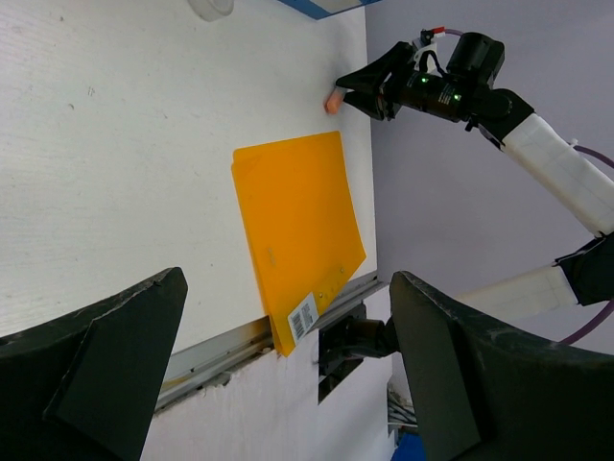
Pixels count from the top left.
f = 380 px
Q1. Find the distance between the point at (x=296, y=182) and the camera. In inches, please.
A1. 20.2 inches

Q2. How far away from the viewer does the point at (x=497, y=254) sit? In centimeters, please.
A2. 79.0 centimeters

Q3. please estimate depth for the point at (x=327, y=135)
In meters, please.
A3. 0.608 meters

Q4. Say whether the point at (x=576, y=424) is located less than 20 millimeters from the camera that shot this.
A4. no

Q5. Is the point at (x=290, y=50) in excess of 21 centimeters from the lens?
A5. yes

